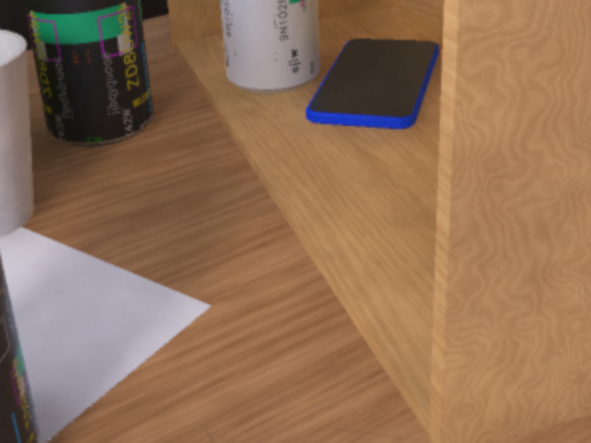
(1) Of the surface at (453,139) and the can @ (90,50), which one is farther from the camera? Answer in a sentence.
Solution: Given the can @ (90,50) and the surface at (453,139), the farther one from the lens is the can @ (90,50).
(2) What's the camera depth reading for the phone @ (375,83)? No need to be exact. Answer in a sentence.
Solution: The distance between the lens and the phone @ (375,83) is 23 inches.
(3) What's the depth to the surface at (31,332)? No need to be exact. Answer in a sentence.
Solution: The distance from the camera to the surface at (31,332) is 16 inches.
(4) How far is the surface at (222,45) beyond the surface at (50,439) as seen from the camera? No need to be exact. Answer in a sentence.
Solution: The surface at (222,45) is more remote from the camera than the surface at (50,439) by 14 inches.
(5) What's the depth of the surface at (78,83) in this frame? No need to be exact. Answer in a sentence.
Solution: Seen from the camera, the surface at (78,83) lies at a depth of 21 inches.
